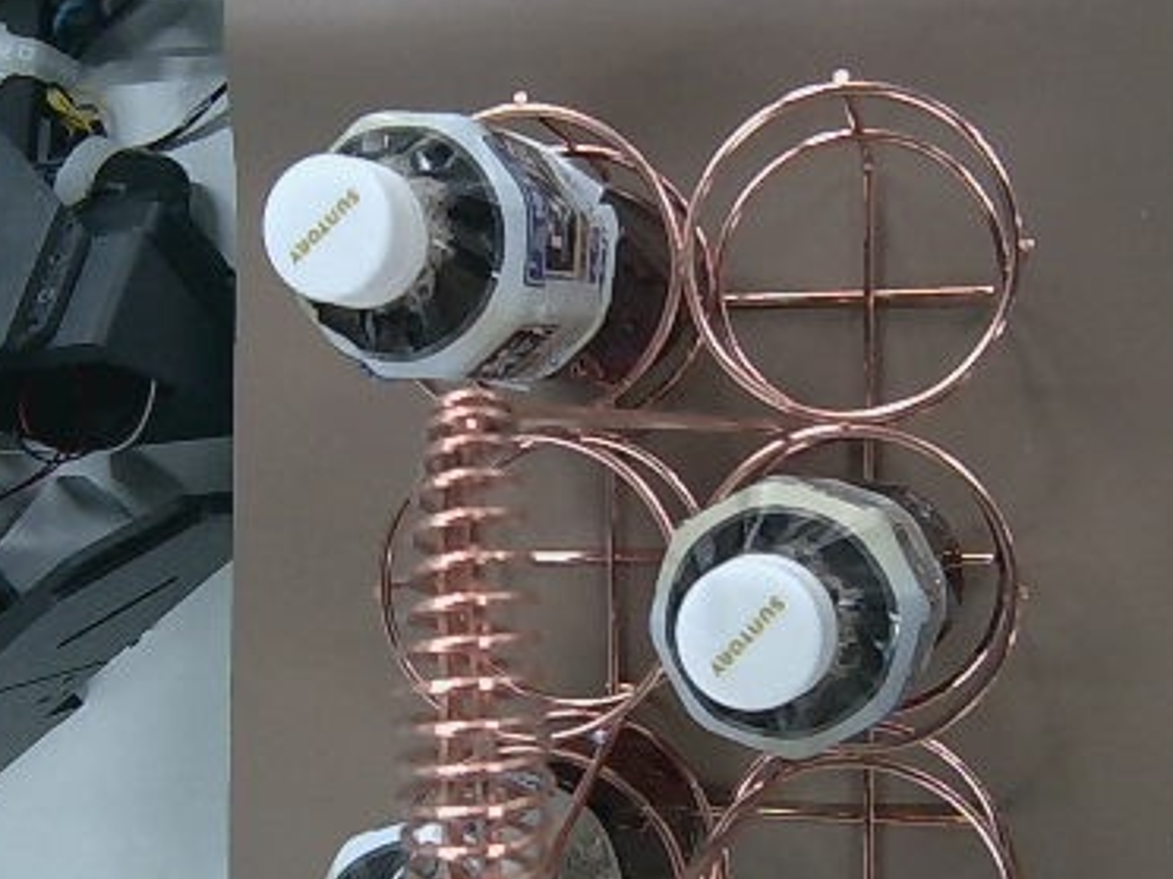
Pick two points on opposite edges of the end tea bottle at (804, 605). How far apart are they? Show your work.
Real size: about 6.0 cm
Edges: (790, 757), (816, 481)
Size in pixels = sqrt((816 - 790)^2 + (757 - 481)^2) = 277 px
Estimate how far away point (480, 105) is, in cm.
50.6
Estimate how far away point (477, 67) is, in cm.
50.6
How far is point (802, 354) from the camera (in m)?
0.49
